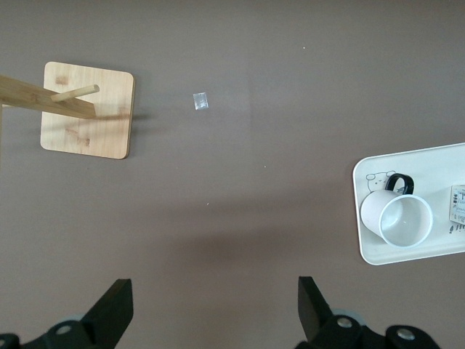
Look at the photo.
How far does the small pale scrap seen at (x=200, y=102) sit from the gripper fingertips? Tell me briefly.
The small pale scrap seen at (x=200, y=102) is 41.9 cm away.
